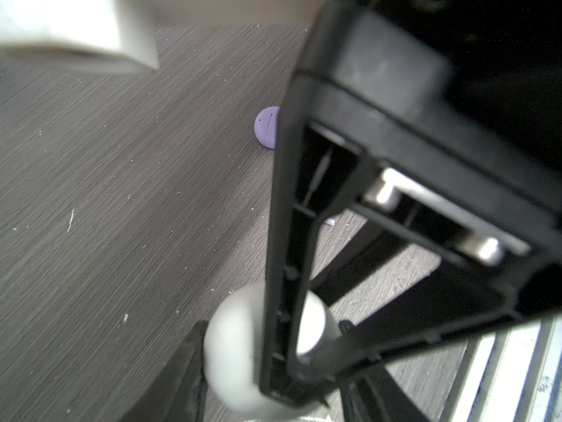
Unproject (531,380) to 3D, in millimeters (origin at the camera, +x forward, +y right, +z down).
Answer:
(214, 212, 134)

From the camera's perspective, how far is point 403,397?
64 millimetres

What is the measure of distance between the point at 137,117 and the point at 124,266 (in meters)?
0.170

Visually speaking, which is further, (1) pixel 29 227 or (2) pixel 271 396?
(1) pixel 29 227

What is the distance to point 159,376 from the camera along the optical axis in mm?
65

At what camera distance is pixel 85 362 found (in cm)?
20.3

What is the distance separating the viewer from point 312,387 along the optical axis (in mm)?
71

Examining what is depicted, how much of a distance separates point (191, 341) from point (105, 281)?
20.3cm

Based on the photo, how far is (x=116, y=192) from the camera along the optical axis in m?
0.251

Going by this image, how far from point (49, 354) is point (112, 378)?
0.203ft

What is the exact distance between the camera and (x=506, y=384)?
21.3cm

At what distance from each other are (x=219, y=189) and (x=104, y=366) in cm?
18.0

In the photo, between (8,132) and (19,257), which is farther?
(8,132)

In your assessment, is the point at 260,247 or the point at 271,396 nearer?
the point at 271,396

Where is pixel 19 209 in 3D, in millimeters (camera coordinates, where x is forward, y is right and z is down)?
(241, -281, -2)

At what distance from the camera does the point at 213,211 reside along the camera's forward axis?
249 mm

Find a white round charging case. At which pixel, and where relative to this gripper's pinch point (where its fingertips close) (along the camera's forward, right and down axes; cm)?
(235, 351), offset (-2.2, -0.9, -0.7)

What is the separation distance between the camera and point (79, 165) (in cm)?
25.9
